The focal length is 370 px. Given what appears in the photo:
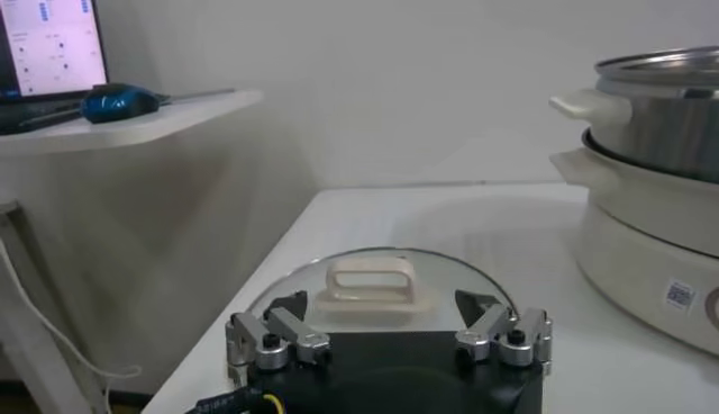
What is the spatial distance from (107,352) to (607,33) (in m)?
1.43

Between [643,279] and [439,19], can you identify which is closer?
[643,279]

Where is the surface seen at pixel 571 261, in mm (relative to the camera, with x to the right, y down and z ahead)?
(247, 60, 435)

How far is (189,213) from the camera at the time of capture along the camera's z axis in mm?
835

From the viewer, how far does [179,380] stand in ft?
1.07

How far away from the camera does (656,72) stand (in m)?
0.27

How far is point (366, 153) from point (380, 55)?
6.94 inches

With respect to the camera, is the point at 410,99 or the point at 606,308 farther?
the point at 410,99

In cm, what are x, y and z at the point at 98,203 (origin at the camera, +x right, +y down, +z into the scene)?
(-62.7, -1.8, 86.6)

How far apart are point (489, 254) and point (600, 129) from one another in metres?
0.19

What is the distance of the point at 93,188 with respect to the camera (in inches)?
33.49

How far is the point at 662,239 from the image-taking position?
29.6 centimetres

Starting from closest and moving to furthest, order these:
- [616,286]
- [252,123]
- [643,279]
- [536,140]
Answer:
[643,279] → [616,286] → [536,140] → [252,123]

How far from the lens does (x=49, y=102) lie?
0.62 metres

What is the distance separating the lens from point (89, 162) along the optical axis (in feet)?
2.71

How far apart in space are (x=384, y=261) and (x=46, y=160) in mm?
913

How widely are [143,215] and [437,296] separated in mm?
755

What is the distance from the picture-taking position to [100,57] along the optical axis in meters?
0.64

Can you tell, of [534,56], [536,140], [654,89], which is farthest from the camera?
[536,140]

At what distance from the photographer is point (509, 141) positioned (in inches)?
25.92

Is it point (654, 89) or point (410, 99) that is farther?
point (410, 99)

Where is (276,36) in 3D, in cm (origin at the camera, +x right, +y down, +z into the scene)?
(-15.3, -30.9, 65.4)

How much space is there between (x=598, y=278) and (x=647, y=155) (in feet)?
0.45
